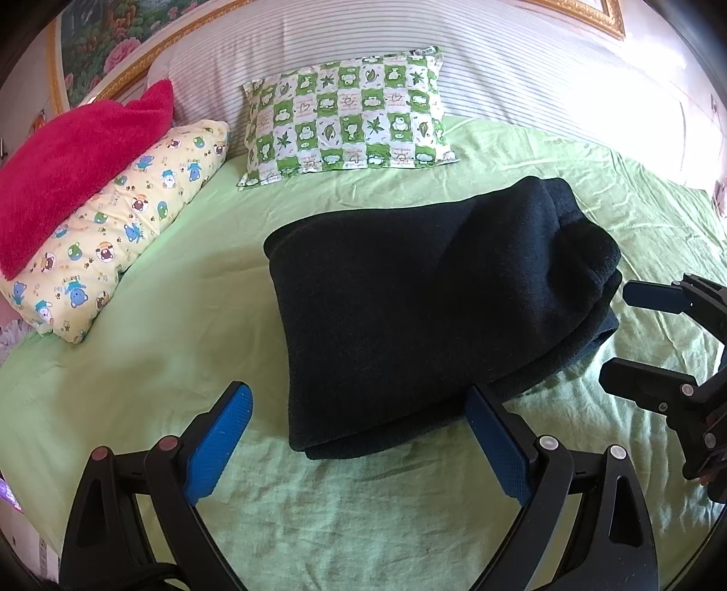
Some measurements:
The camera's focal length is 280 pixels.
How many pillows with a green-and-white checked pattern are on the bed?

One

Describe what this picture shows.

A folded dark cloth lies on a bed with a light green sheet, with patterned pillows and a fluffy red item behind it and black robotic grippers reaching in from the edges.

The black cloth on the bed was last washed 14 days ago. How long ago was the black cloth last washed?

14 days ago

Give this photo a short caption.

Grippers around a dark cloth on a bed

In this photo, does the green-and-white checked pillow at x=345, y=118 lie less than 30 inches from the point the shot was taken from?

yes

